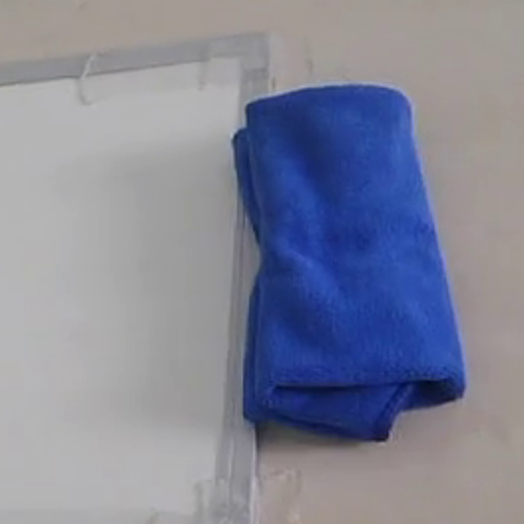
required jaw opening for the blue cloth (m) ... 0.079
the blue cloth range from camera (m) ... 0.415
